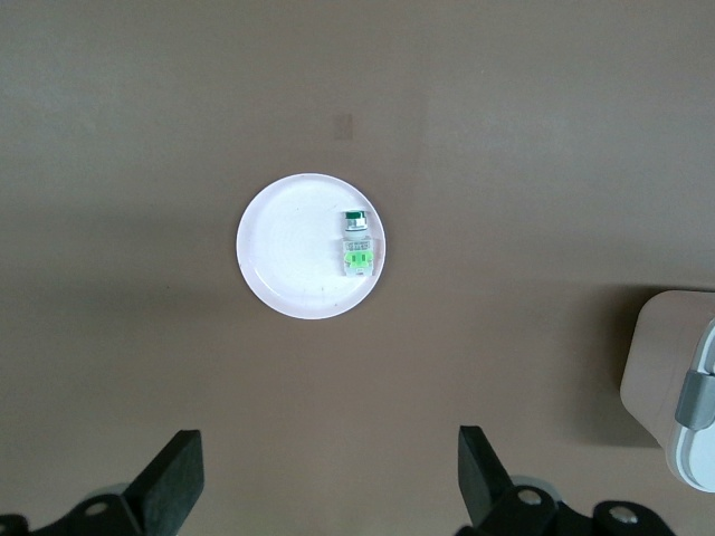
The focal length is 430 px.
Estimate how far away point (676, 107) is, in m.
0.55
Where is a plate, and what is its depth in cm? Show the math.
Location: (288, 239)
Endpoints: (237, 246), (384, 246)
Size in pixels = 384 - 237 = 147 px
Actual size ~ 18.5 cm
Distance from the camera = focal length * actual size / size in pixels = 430 * 18.5 / 147 = 54.1 cm
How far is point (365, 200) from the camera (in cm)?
53.5
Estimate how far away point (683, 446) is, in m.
0.49
